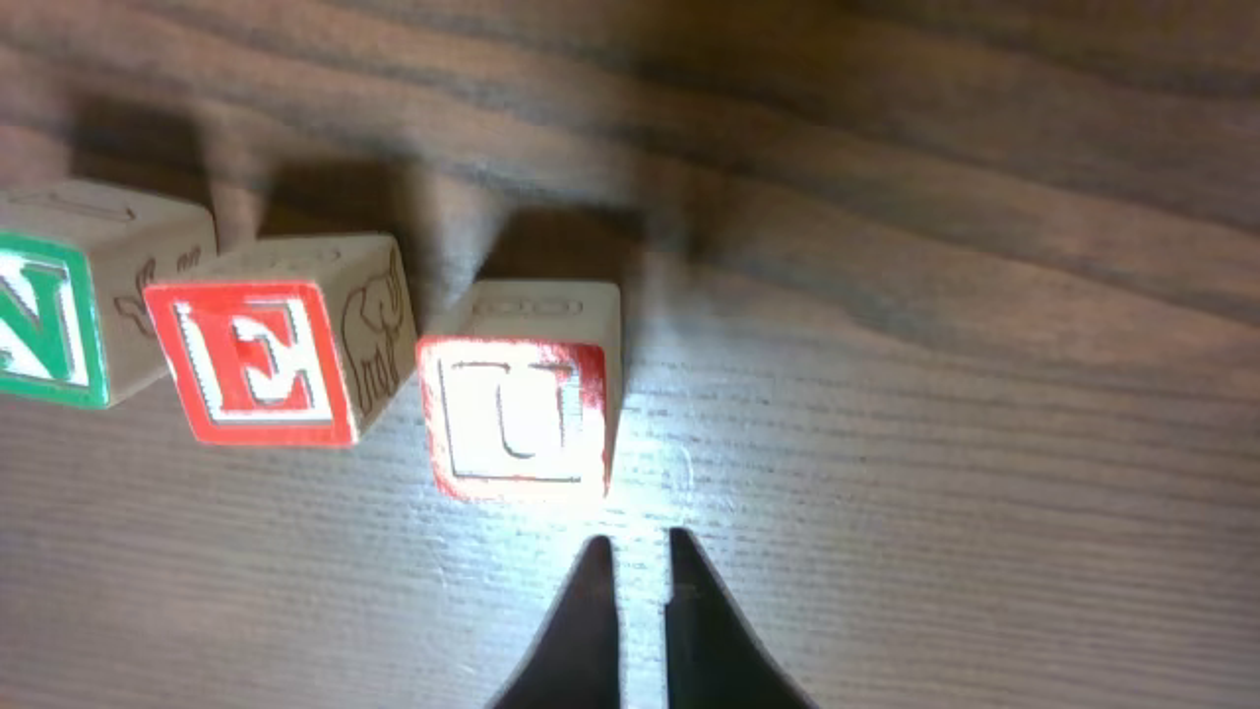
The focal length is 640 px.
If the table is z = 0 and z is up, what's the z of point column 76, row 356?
0.030 meters
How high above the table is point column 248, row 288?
0.030 meters
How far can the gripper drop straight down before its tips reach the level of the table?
0.046 meters
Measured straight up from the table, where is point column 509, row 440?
0.031 meters
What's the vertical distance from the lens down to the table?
0.119 meters
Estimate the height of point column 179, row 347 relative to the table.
0.030 meters
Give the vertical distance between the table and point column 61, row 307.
0.030 meters
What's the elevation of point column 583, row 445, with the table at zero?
0.031 meters
